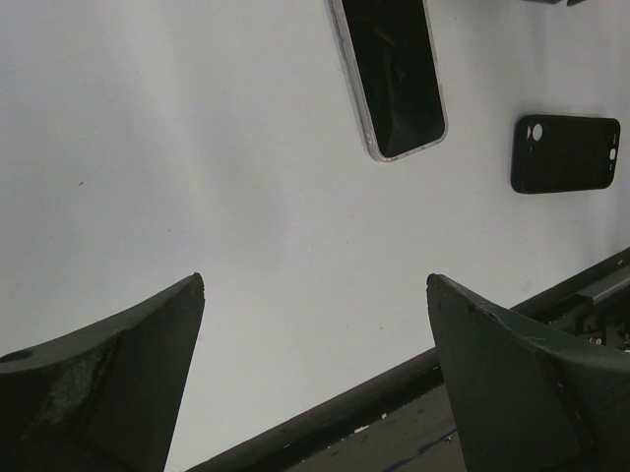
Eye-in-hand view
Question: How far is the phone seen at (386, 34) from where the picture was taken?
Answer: 28.0 cm

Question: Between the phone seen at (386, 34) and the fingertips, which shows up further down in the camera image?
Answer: the fingertips

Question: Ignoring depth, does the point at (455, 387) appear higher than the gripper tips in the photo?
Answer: no

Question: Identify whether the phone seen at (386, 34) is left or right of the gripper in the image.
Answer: right

